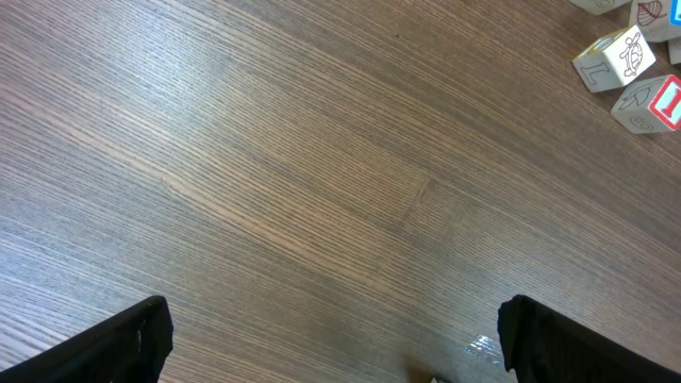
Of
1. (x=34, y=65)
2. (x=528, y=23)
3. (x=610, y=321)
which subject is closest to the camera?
(x=34, y=65)

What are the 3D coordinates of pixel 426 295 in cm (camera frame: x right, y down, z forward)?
(6.6, 8.0, 26.7)

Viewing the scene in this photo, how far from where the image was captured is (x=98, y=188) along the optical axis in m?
0.229

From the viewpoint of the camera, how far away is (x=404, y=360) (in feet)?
0.885

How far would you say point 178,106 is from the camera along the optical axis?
231 millimetres

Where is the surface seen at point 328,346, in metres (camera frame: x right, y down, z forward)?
(-0.010, 0.117, 0.261)

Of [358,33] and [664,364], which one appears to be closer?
[358,33]

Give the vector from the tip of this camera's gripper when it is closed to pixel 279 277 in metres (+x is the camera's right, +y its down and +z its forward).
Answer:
(-0.044, 0.028, 0.155)

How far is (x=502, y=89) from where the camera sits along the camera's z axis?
0.259m

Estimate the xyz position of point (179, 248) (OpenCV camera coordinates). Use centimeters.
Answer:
(-11.3, 3.9, 24.0)

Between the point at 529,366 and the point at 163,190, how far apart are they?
229 mm

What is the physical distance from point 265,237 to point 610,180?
277mm

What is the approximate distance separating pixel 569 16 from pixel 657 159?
0.452 ft

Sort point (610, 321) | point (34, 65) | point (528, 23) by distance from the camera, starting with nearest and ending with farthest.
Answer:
point (34, 65) → point (528, 23) → point (610, 321)

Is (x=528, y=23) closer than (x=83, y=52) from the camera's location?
No

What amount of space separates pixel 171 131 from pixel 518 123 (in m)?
0.253

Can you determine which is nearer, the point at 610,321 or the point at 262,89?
the point at 262,89

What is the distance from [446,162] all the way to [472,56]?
0.262 feet

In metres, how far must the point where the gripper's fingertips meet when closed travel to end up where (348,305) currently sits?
0.172

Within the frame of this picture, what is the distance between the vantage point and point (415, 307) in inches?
10.50

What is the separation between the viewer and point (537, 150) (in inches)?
10.52

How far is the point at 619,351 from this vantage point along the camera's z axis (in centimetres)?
6.3

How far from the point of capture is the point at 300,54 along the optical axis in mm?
238

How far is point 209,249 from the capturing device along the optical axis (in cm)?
24.3

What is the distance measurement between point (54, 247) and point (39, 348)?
0.071 metres

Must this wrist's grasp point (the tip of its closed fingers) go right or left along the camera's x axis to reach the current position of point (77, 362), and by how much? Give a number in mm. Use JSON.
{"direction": "left", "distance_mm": 48}

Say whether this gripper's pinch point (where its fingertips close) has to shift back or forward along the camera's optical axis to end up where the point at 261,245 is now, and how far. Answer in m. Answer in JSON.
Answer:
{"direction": "forward", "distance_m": 0.152}
